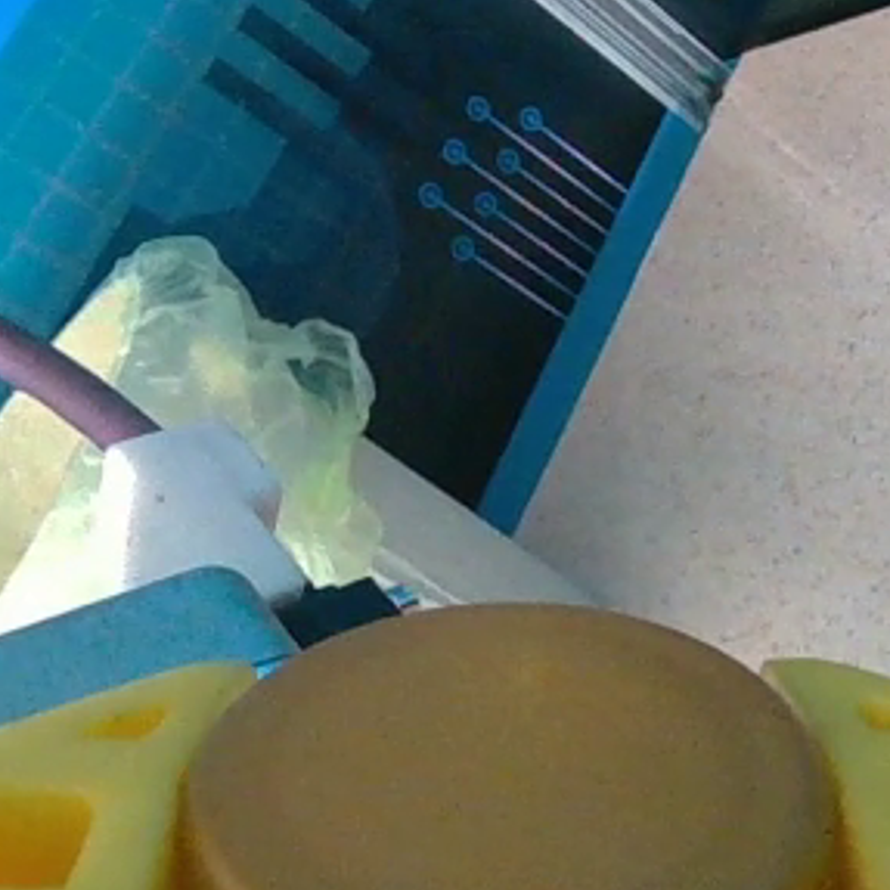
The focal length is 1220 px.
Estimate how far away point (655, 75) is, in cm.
92.3
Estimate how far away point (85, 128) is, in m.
0.73
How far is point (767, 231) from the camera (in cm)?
72.4
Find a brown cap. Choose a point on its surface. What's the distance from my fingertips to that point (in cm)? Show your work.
Where the fingertips would meet: pixel (509, 720), depth: about 9.3 cm
Brown cap: pixel (510, 801), depth: about 6.9 cm
Forward = object depth - fingertip depth = 6.9 - 9.3 = -2.4 cm
Right of the fingertips: about 0.0 cm
Down from the fingertips: about -0.4 cm
Total distance = sqrt(forward^2 + right^2 + down^2) = sqrt((-2.4)^2 + 0.0^2 + (-0.4)^2) = 2.4 cm
